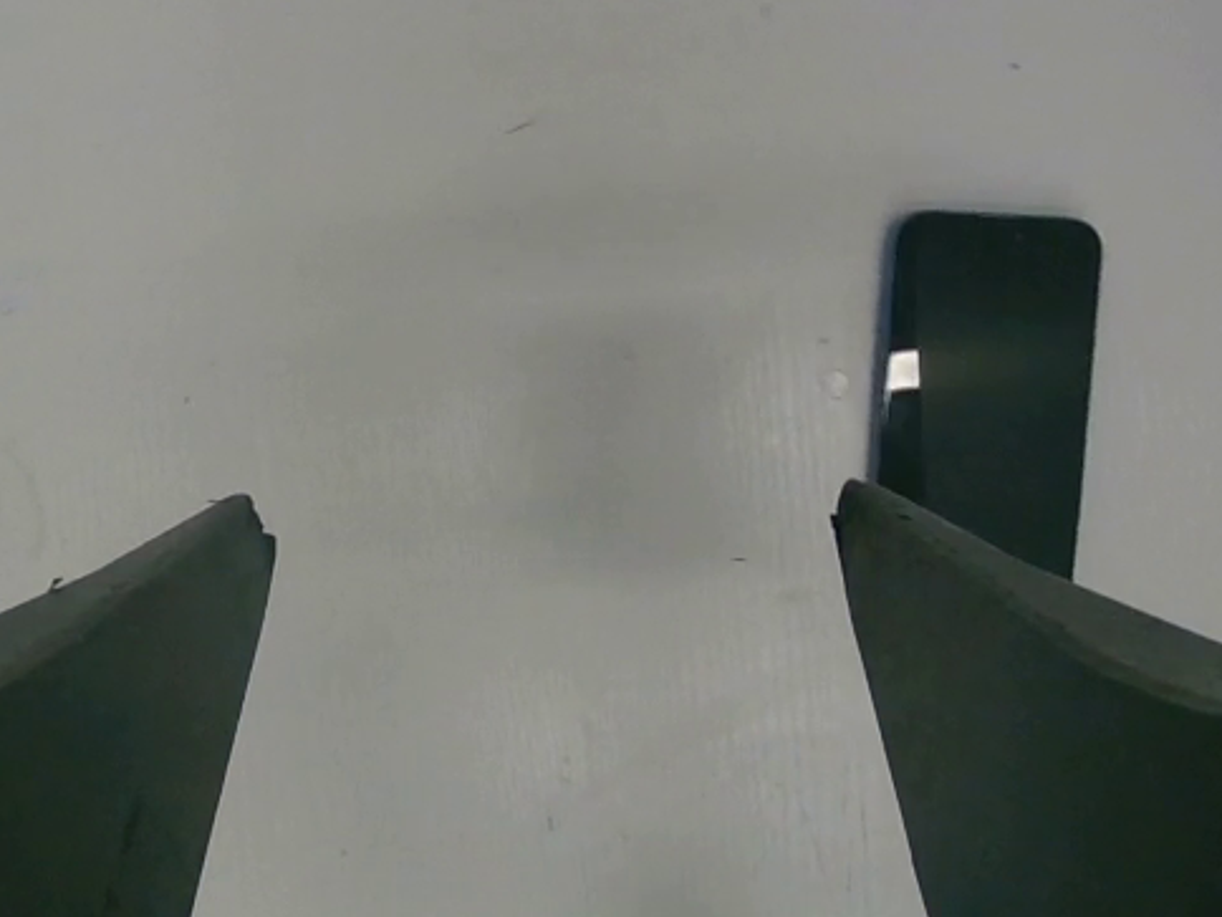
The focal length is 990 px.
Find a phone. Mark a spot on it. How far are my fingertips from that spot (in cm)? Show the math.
Where the fingertips would meet: pixel (552, 506), depth ≈ 14.9 cm
Phone: pixel (988, 349), depth ≈ 33.6 cm
Ahead = object depth − fingertip depth = 33.6 − 14.9 = 18.7 cm
Right of the fingertips ≈ 14.8 cm
Down from the fingertips ≈ -3.1 cm
Distance = √(ahead² + right² + down²) = √(18.7² + 14.8² + (-3.1)²) = 24.0 cm
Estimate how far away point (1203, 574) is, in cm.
33.8
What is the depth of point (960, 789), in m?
0.104
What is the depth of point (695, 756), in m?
0.354
